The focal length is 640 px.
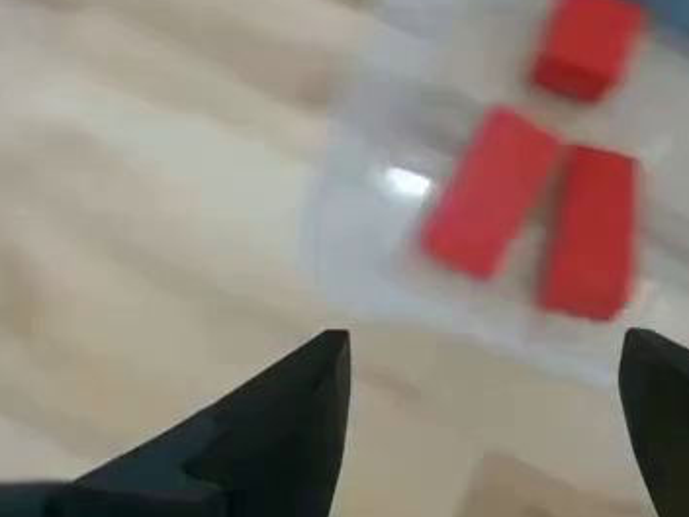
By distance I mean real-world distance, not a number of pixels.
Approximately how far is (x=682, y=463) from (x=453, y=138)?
0.18 m

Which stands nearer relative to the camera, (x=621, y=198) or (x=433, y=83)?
(x=621, y=198)

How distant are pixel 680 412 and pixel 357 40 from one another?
8.11 inches

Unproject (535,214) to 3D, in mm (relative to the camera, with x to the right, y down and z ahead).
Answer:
(75, -17, 241)

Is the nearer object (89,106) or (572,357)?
(572,357)

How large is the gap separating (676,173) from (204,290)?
190mm

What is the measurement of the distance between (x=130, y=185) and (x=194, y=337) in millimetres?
64

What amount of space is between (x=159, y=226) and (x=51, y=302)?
49 millimetres

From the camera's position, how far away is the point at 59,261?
0.26m

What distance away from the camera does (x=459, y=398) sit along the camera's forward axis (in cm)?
24.0

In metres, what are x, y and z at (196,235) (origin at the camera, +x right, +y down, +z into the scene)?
(-0.055, -0.009, 0.253)

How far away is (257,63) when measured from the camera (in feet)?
0.83

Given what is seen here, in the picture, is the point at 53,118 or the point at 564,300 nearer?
the point at 564,300

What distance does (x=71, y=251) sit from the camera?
257 mm

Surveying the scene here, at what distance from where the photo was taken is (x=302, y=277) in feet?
0.81

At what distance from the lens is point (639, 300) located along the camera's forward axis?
0.24 m

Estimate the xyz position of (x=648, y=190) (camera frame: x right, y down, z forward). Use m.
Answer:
(0.120, -0.027, 0.237)

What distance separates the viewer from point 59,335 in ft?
0.84

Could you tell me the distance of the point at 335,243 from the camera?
24.8cm

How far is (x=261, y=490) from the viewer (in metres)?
0.07

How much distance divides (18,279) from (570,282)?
0.21 metres
